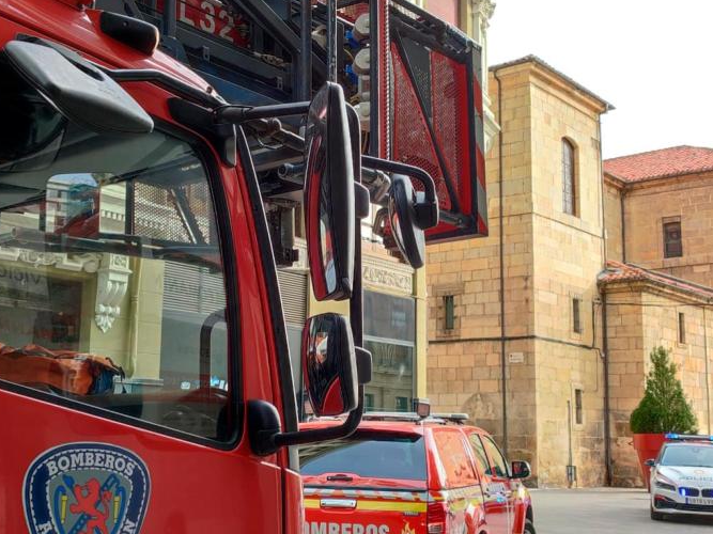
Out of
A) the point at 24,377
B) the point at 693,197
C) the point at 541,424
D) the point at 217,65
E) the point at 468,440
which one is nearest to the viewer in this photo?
the point at 24,377

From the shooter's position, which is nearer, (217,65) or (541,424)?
(217,65)

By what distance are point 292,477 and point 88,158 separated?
3.57ft

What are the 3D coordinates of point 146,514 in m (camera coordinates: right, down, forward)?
(-0.49, 0.58, 2.48)

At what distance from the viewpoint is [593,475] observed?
3637 centimetres

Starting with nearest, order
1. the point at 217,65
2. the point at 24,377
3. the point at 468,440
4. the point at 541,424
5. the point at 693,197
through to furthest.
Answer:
the point at 24,377 < the point at 217,65 < the point at 468,440 < the point at 541,424 < the point at 693,197

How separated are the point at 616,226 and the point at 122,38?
5002cm

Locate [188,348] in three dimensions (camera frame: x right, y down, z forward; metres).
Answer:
(-0.44, 0.22, 2.82)

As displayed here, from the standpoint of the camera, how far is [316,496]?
839cm

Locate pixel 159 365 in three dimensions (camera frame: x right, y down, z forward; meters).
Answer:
(-0.50, 0.25, 2.72)

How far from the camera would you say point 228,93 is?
4536 millimetres

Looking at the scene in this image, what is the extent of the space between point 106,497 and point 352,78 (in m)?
3.02

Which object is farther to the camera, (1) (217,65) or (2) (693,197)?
(2) (693,197)

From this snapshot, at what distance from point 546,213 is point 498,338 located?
461cm

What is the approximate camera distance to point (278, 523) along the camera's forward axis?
295 cm

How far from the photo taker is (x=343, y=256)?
2.64m

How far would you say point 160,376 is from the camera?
2723mm

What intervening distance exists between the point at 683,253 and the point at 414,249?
159 ft

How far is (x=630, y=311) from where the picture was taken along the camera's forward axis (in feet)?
124

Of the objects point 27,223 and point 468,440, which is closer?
point 27,223

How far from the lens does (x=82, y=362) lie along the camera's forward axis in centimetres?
249

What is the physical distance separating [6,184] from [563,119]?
37046mm

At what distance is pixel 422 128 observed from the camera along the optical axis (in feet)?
16.8
